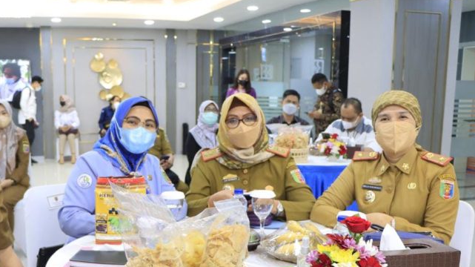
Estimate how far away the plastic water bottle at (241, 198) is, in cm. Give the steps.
Edge pixels: (240, 188), (247, 210)
True span ≈ 9.4 cm
Span in the image = √((247 - 240)² + (210 - 188)²) = 23 px
Focal length ≈ 530 px
Distance = focal length · true span / span in the image = 530 · 9.4 / 23 = 216.6 cm
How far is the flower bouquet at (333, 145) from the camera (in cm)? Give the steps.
Edge pixels: (317, 145), (346, 145)
True span ≈ 29.0 cm
Span in the image = 346 - 317 = 29 px
Distance = focal length · true span / span in the image = 530 · 29.0 / 29 = 530.0 cm
